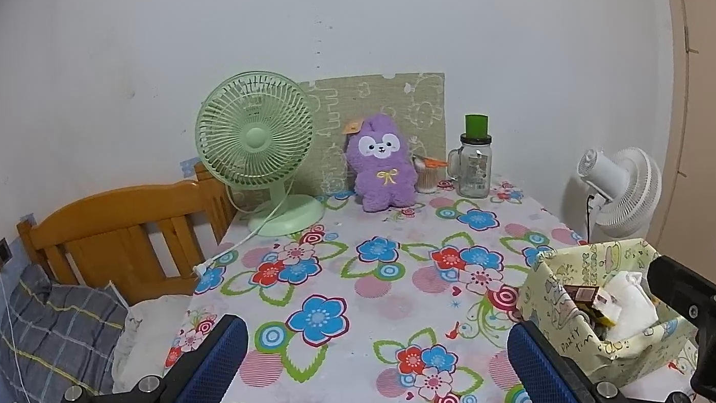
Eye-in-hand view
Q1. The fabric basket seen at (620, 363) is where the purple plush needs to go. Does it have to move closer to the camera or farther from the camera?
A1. closer

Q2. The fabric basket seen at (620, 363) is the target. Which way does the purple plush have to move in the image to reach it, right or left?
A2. right

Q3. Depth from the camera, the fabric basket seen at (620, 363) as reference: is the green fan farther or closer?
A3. farther

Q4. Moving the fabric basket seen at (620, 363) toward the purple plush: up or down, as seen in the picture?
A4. up

